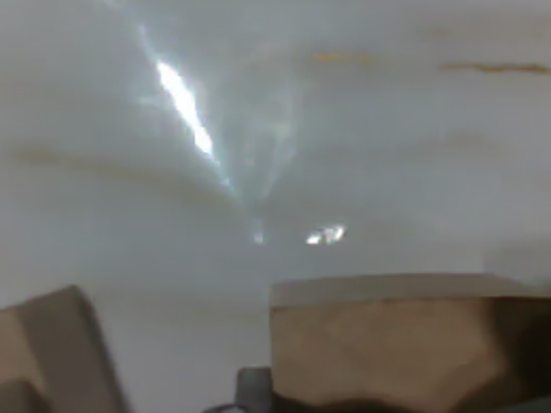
distance camera to the surface at (x=20, y=151):
344 millimetres
distance between the surface at (x=251, y=94) and the surface at (x=475, y=77):
78 millimetres
the surface at (x=92, y=128) distance from the surface at (x=229, y=227):
61 millimetres
the surface at (x=287, y=244) distance from lens:
339 millimetres
lens-to-surface at (x=475, y=77) distance:
331 millimetres
the surface at (x=92, y=128) distance from viewpoint:
342 millimetres
